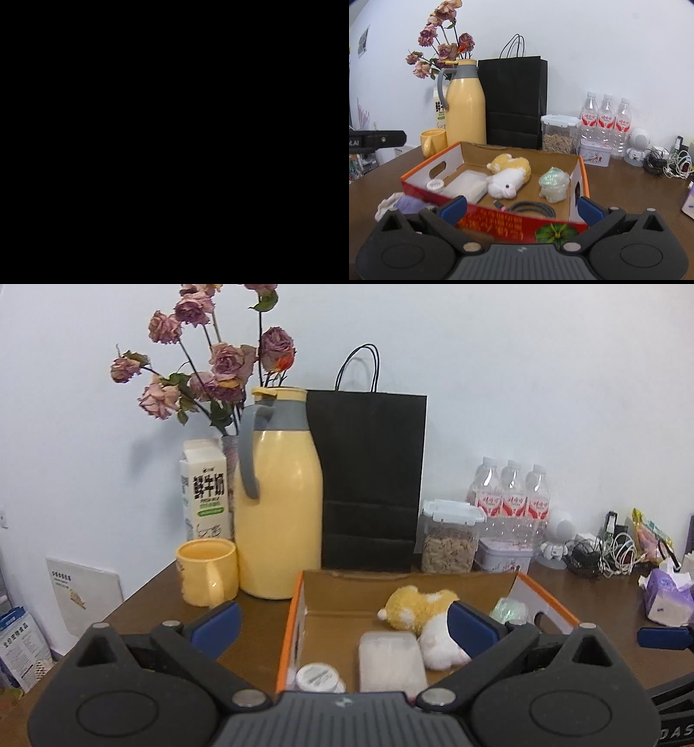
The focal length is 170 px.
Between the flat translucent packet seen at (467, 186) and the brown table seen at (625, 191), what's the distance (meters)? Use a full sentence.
A string stretched from the flat translucent packet seen at (467, 186) to the brown table seen at (625, 191) would measure 0.377 meters.
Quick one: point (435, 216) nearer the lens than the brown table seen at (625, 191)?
Yes
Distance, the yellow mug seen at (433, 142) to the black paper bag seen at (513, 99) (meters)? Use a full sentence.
The real-world distance between the yellow mug seen at (433, 142) and the black paper bag seen at (513, 99) is approximately 0.300 meters.
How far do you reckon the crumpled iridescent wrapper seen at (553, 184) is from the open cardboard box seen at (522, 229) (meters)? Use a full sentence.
Going straight from the crumpled iridescent wrapper seen at (553, 184) to the open cardboard box seen at (522, 229) covers 0.125 meters.
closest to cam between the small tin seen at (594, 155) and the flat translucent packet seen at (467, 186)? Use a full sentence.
Of the small tin seen at (594, 155) and the flat translucent packet seen at (467, 186), the shallower in depth is the flat translucent packet.
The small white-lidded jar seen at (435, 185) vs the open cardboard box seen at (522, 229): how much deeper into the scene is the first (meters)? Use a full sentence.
The depth of the small white-lidded jar seen at (435, 185) exceeds that of the open cardboard box seen at (522, 229) by 0.113 meters.
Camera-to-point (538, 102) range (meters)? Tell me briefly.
In camera coordinates, point (538, 102) has a depth of 0.533 meters.
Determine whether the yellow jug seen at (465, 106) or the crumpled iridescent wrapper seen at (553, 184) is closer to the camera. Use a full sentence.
Checking the yellow jug seen at (465, 106) against the crumpled iridescent wrapper seen at (553, 184), the one with less depth is the crumpled iridescent wrapper.
